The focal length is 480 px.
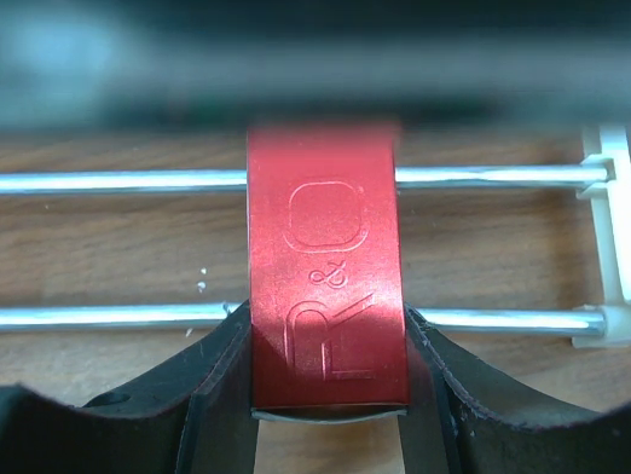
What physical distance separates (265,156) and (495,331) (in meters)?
0.11

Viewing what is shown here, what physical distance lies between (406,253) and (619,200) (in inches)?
3.30

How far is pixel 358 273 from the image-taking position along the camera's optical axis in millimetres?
120

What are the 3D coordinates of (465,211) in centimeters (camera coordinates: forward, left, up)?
(21.0, -6.7, 1.2)

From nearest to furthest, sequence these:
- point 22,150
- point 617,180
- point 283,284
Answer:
point 283,284
point 617,180
point 22,150

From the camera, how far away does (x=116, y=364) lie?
0.649 ft

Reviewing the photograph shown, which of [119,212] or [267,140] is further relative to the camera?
[119,212]

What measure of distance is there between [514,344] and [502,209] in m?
0.06

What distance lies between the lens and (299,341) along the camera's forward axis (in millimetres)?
117

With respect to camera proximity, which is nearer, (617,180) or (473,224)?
(617,180)

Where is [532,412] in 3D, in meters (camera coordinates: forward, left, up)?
(0.063, -0.030, -0.024)

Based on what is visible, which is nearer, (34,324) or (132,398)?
(132,398)

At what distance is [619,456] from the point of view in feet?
0.12

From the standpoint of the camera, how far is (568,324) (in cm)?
16.6

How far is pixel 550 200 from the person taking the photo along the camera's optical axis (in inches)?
8.24

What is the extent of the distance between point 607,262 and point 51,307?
0.23m

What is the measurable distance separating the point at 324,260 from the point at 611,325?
11.2 centimetres

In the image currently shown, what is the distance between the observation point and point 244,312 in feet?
0.43

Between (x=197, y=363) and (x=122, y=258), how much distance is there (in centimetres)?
13.2

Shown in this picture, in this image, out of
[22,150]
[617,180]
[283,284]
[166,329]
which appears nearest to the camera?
[283,284]

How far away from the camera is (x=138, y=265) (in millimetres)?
209

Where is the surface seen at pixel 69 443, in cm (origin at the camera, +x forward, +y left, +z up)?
(4.5, 2.4, -2.0)

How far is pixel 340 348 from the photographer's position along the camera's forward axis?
0.380 feet
